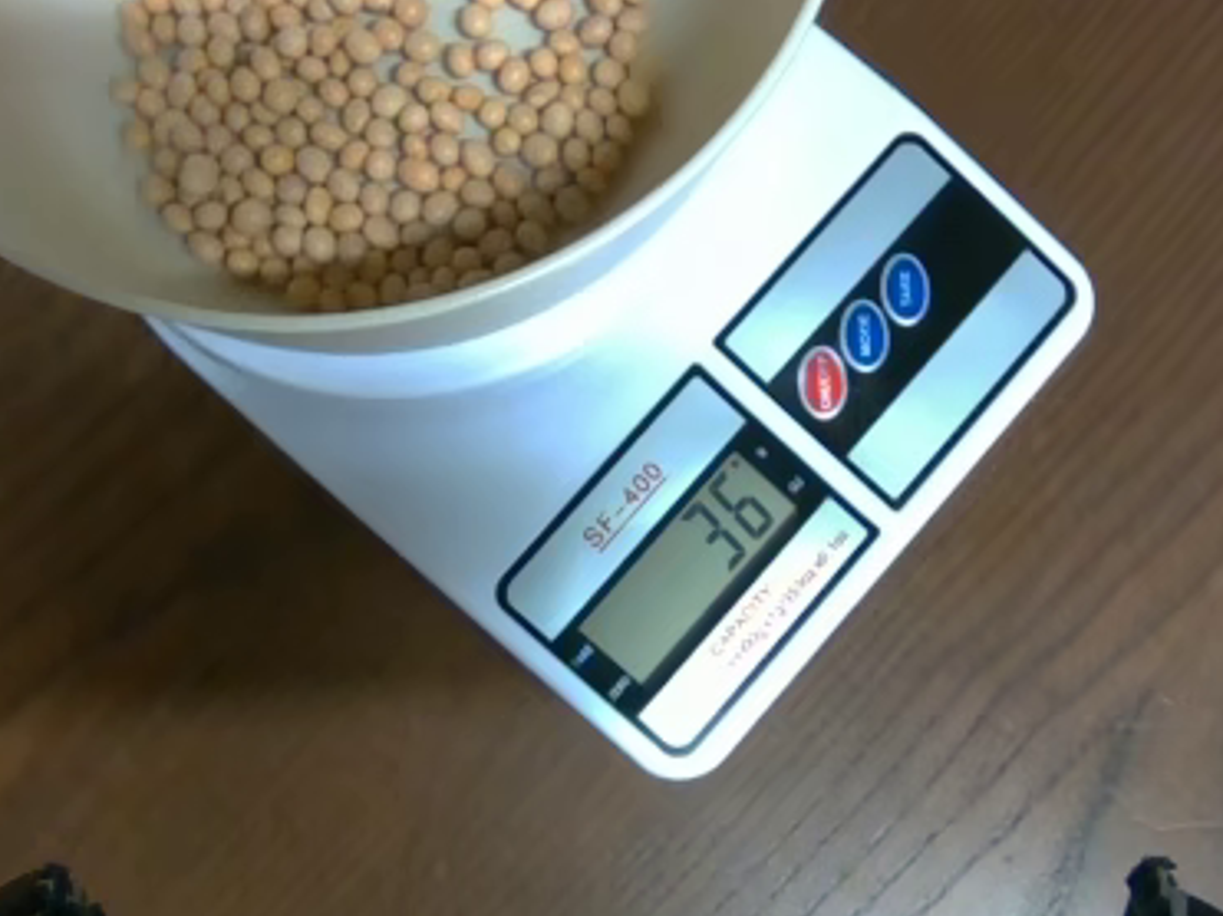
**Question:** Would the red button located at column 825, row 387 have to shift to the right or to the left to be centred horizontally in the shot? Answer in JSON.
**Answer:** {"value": "left"}

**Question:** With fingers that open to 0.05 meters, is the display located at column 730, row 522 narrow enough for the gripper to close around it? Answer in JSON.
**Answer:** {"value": true}

